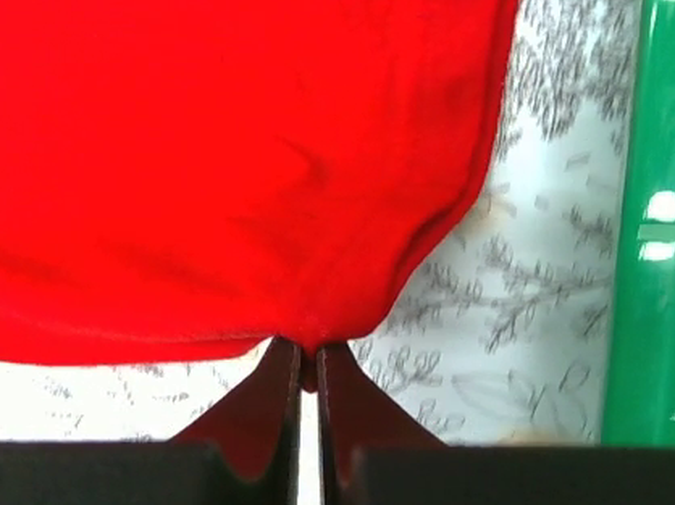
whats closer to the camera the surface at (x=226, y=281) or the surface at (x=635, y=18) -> The surface at (x=635, y=18)
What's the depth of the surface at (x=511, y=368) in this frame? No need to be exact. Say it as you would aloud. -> Nineteen centimetres
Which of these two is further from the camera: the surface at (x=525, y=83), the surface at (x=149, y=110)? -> The surface at (x=149, y=110)
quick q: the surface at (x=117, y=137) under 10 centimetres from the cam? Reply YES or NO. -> NO
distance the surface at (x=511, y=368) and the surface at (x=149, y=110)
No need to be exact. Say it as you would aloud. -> Fourteen centimetres
